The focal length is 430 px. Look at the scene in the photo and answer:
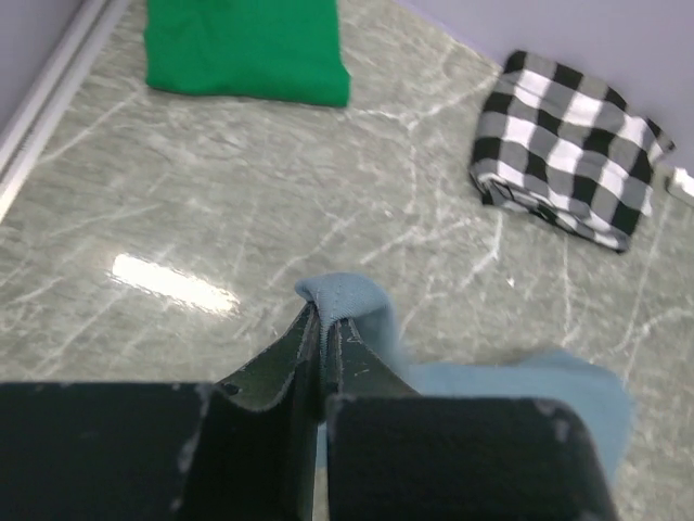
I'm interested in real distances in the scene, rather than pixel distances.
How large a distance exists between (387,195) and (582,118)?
29.8 centimetres

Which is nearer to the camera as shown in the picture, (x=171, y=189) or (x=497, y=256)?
(x=171, y=189)

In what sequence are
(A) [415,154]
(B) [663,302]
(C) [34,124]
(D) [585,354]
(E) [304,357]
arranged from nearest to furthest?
(E) [304,357] < (C) [34,124] < (A) [415,154] < (D) [585,354] < (B) [663,302]

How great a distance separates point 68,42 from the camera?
0.399 m

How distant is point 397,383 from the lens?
0.258ft

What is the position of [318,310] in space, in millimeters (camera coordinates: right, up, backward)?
(-9, -15, -135)

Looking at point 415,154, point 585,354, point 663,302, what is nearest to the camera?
point 415,154

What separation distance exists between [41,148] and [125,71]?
4.17 inches

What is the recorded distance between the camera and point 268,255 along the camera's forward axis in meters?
0.418

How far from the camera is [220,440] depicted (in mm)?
38

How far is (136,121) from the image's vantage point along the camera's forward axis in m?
0.398

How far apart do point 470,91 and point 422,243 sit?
224 millimetres

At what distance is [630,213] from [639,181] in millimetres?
47

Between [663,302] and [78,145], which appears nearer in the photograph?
[78,145]

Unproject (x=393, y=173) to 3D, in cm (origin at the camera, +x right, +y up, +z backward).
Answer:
(5.4, 10.3, -48.5)

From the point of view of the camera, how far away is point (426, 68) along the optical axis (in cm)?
53.0

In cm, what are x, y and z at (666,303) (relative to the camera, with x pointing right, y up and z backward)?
(46.2, -5.8, -60.4)

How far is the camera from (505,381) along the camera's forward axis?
44.6 cm

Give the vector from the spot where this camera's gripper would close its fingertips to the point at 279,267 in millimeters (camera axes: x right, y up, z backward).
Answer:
(-59, 13, -271)

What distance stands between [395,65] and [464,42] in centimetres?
11.9

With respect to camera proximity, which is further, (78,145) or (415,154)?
(415,154)

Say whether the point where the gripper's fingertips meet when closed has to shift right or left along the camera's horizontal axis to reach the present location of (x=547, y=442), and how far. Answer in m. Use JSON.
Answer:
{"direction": "right", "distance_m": 0.021}

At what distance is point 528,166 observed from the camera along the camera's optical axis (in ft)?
1.669

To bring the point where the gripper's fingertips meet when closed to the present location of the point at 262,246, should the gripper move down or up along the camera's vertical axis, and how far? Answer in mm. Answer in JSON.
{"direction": "up", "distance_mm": 34}

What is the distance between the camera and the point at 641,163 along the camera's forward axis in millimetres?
565

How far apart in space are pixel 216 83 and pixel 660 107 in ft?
1.899

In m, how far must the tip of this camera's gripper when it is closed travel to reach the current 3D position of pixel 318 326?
0.029
